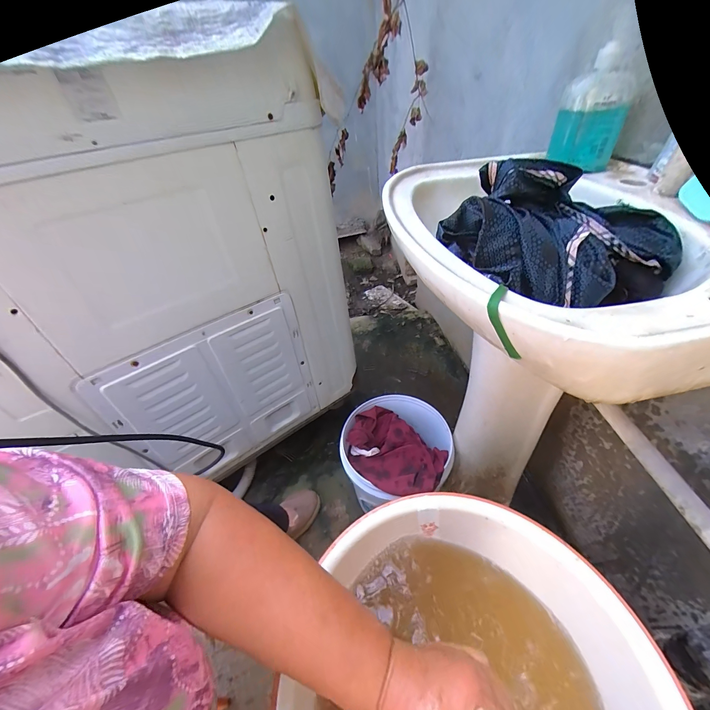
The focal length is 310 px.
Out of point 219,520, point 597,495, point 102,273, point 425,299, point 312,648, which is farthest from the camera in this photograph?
point 425,299

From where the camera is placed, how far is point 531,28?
24.96 inches

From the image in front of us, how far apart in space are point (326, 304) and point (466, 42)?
0.745 meters

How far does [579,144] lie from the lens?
46.1 cm

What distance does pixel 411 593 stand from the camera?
0.415 metres

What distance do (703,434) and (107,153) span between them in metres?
0.918

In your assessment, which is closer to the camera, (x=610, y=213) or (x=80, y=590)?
(x=80, y=590)

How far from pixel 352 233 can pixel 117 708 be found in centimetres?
223.9

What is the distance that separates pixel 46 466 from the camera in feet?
0.642

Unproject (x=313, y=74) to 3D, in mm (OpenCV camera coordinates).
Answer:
(-64, -436, 488)

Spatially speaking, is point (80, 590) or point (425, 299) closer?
point (80, 590)

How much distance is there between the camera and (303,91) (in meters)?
0.522

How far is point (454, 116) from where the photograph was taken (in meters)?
0.972

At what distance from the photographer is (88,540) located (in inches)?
7.28

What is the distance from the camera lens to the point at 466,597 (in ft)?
1.357

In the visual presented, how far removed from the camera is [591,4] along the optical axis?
483mm

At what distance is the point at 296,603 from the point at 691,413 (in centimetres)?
56.7

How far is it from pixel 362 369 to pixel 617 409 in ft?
2.938

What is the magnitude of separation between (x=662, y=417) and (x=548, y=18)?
74.1 cm

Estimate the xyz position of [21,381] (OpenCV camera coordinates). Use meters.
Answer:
(-0.515, 0.041, 0.484)

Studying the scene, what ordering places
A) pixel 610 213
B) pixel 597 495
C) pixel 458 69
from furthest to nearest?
pixel 458 69, pixel 597 495, pixel 610 213

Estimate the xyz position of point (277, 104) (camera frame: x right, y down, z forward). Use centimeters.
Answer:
(-12.9, -41.9, 52.4)

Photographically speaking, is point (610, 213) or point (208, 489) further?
point (610, 213)
